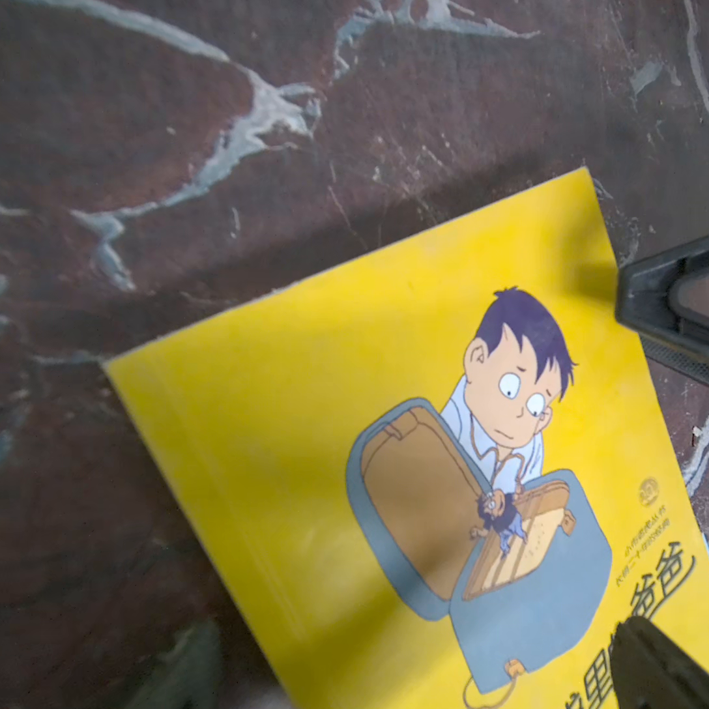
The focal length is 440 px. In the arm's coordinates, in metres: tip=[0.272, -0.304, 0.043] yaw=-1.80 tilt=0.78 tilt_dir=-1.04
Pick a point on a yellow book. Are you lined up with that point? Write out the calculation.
Yellow book: at (405, 433)
Going straight down, the gripper lands at: (381, 611)
Error right in the image: about 0.006 m
Error up in the image: about 0.040 m
Image right, in the arm's axes = (cos(yaw), sin(yaw)) = (cos(-1.80), sin(-1.80)) = (-0.227, -0.974)
Image up, in the arm's axes = (-sin(yaw), cos(yaw)) = (0.974, -0.227)
Move = error right * image right + error up * image up = 0.006 * (-0.227, -0.974) + 0.040 * (0.974, -0.227) = (0.038, -0.015) m
Goal = tip + move = (0.272, -0.304) + (0.038, -0.015) = (0.310, -0.319) m
Distance to move = sqrt(0.038^2 + (-0.015)^2) = 0.041 m
Lined up (within 0.02 m)? 0.041 >= 0.02, so no
